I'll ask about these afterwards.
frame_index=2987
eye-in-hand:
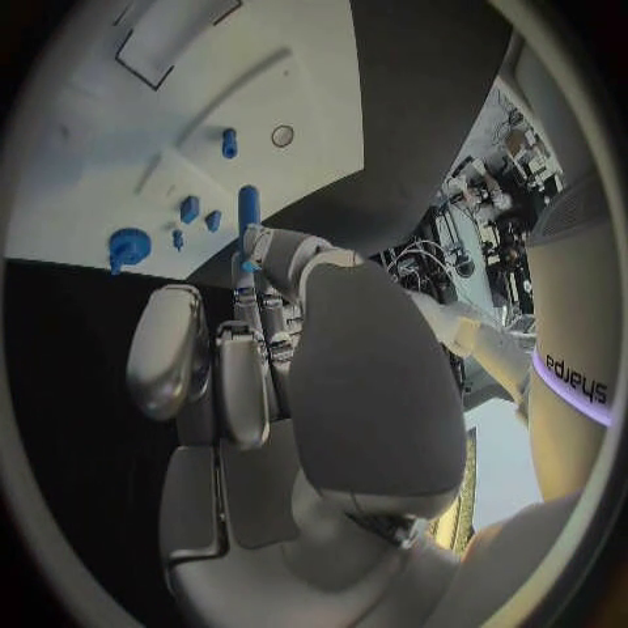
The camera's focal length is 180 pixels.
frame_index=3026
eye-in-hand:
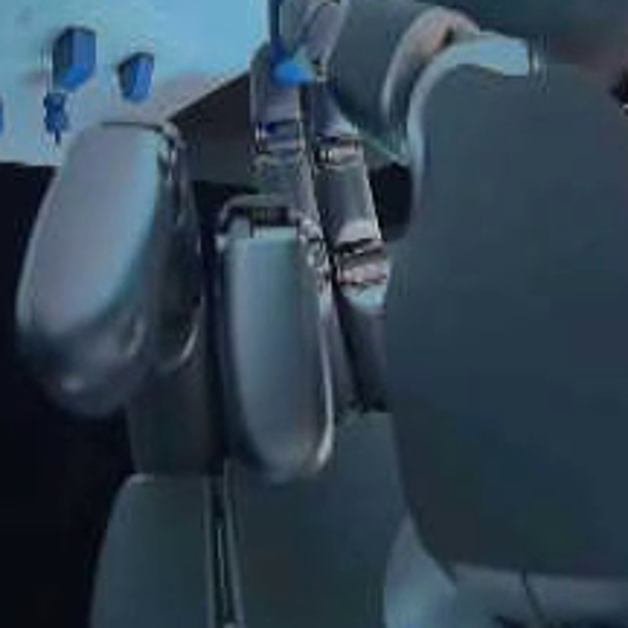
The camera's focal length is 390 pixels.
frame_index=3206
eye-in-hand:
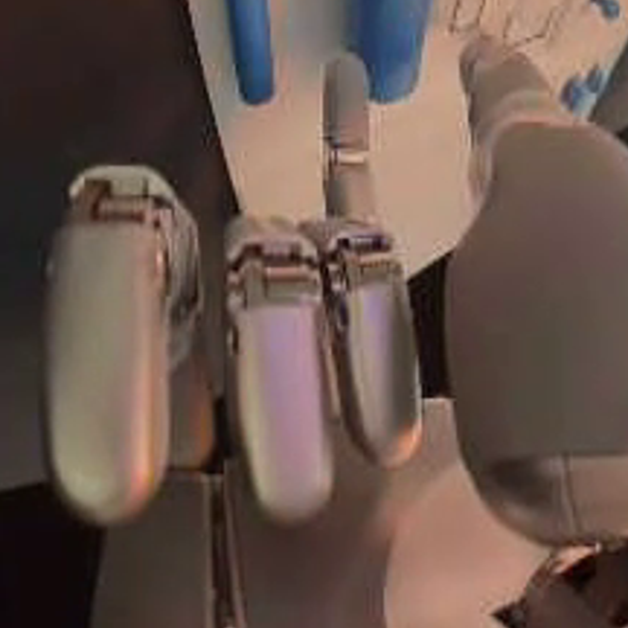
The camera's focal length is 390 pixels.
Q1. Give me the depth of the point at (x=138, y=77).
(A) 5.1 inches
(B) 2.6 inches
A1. (A)

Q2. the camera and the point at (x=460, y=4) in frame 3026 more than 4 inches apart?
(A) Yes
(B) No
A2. (A)

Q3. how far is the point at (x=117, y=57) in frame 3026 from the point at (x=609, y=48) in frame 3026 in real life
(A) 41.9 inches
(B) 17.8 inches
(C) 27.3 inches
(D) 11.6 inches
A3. (B)

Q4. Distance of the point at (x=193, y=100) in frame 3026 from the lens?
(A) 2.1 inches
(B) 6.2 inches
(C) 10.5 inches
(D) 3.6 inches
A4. (C)

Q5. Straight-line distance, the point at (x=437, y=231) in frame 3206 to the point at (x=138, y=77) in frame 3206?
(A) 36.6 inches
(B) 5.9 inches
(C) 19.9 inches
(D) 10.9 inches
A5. (D)

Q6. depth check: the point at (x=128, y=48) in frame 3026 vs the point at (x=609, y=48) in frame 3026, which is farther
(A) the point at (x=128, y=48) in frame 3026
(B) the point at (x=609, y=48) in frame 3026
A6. (B)

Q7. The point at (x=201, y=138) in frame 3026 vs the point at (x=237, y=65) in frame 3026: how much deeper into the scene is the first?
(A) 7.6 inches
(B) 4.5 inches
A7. (B)

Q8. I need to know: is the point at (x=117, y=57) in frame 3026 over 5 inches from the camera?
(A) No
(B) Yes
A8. (B)

